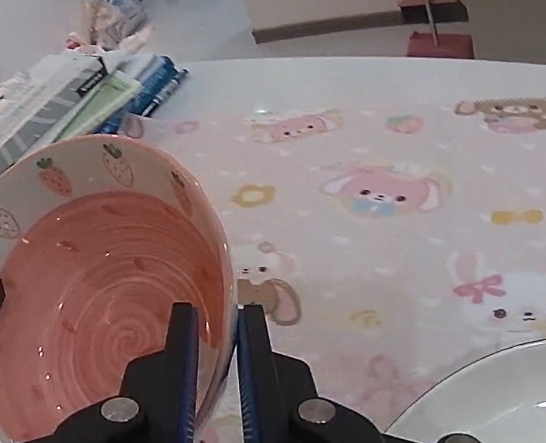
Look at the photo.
Please identify which of pixel (367, 314) and pixel (165, 43) is nearest the camera. Answer in a sentence. -> Weighing pixel (367, 314) against pixel (165, 43) for camera distance, the nearer is pixel (367, 314).
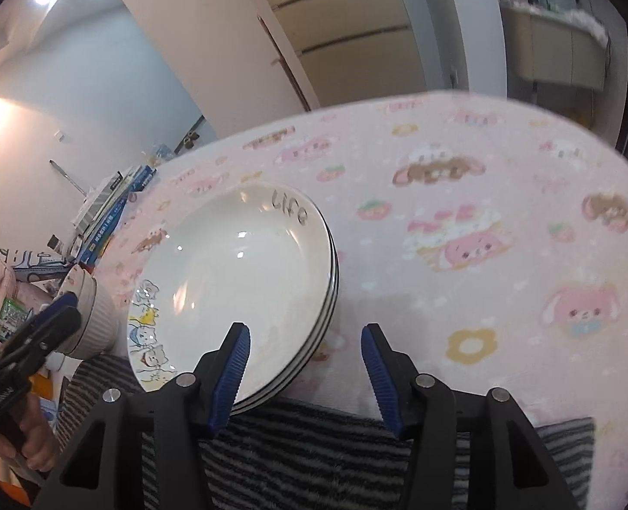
Please identify which of pixel (519, 321) and pixel (177, 217) is nearest the camera. Answer in a sentence. -> Weighing pixel (519, 321) against pixel (177, 217) for camera distance, the nearer is pixel (519, 321).
